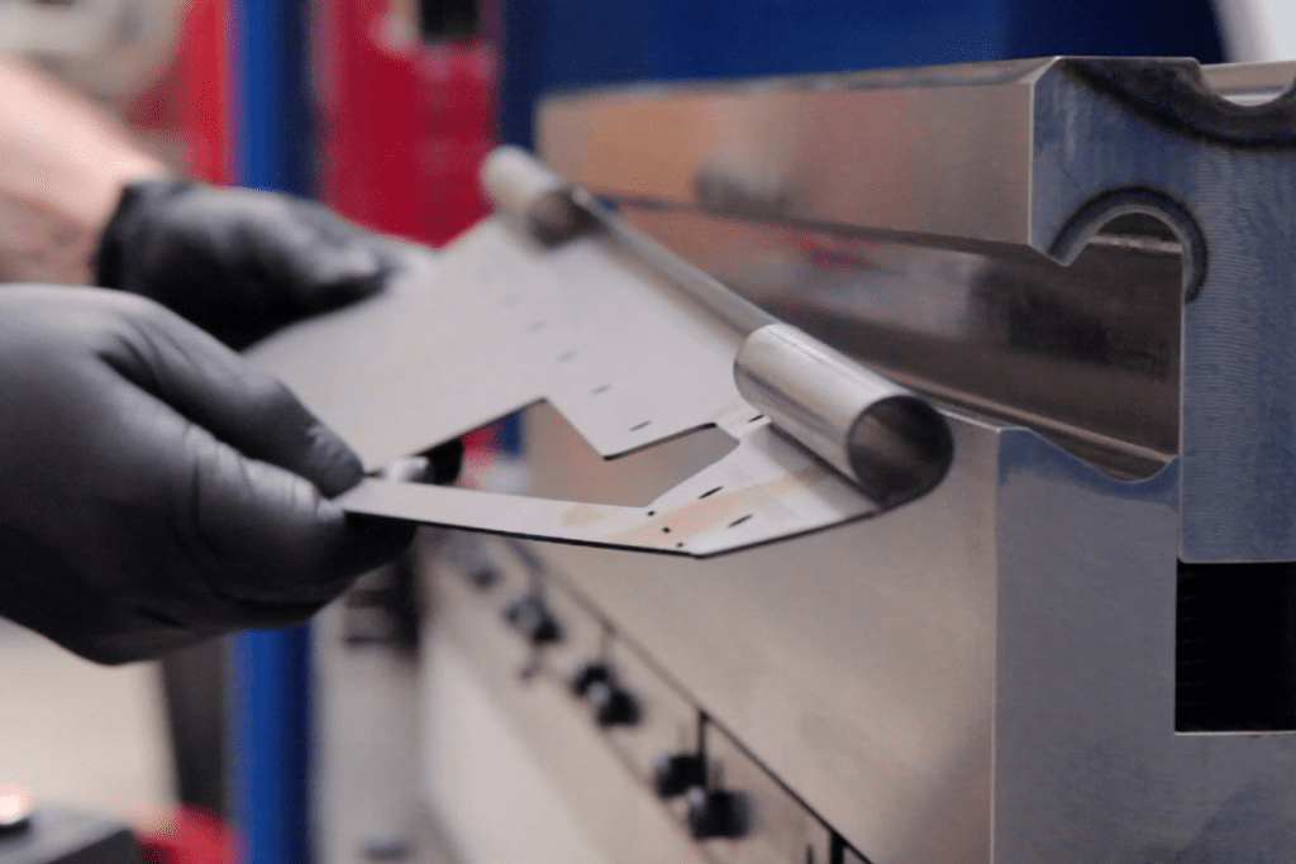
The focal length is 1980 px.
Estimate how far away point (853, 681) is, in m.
0.506
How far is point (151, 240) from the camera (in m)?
0.902
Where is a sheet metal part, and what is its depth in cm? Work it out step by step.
Pixel: (600, 382)
Opposite edges: (258, 345), (948, 461)
Size in pixels = √((948 - 258)² + (461 - 345)²) = 700 px
Actual size ≈ 20.4 cm
Distance from the camera = focal length · actual size / size in pixels = 1980 · 20.4 / 700 = 57.7 cm
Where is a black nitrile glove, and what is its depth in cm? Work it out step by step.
Pixel: (237, 257)
Opposite edges: (100, 240), (385, 272)
Size in pixels = √((385 - 100)² + (272 - 240)²) = 287 px
Actual size ≈ 12.7 cm
Distance from the camera = focal length · actual size / size in pixels = 1980 · 12.7 / 287 = 87.6 cm
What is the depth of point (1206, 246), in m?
0.446
